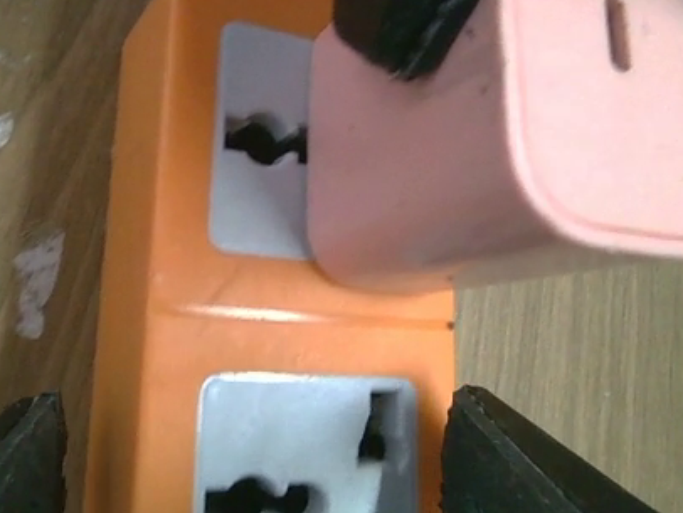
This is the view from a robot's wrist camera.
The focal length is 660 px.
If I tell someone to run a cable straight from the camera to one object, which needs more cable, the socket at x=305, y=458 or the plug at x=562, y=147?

The socket.

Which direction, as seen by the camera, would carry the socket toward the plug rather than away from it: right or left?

Right.

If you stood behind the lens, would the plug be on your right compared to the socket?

Yes.

